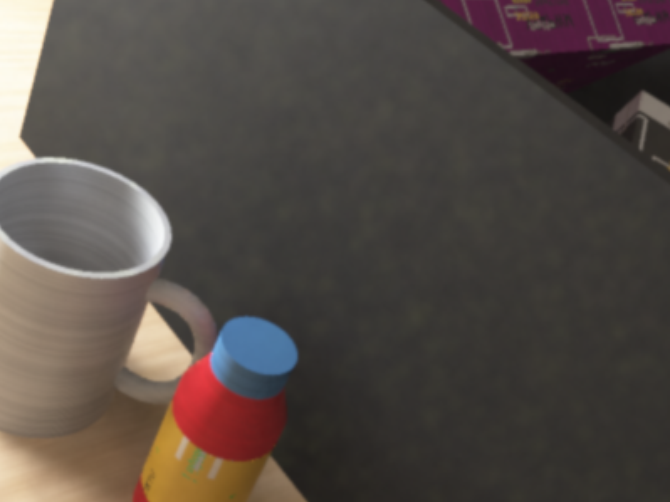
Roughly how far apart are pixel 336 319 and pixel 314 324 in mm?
14

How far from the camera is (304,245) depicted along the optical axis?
1.416 ft

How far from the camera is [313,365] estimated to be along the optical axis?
44.0 cm

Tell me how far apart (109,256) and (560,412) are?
21.1 cm

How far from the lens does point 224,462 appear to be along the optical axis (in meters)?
0.379

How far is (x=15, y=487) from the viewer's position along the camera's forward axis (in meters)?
0.402

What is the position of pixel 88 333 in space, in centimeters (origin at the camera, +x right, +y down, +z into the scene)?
(-9.8, 3.3, 39.5)

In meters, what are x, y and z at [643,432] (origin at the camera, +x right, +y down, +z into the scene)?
(0.099, 0.058, 0.334)

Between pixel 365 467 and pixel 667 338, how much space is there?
0.152 metres

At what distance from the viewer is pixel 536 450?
0.365 metres

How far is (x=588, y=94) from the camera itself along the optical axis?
2.139 ft

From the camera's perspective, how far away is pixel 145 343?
0.496 meters

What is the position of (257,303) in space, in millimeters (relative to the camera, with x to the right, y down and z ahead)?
(-35, 24, 459)

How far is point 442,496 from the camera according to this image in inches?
15.73

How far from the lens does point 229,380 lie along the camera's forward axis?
0.368 meters
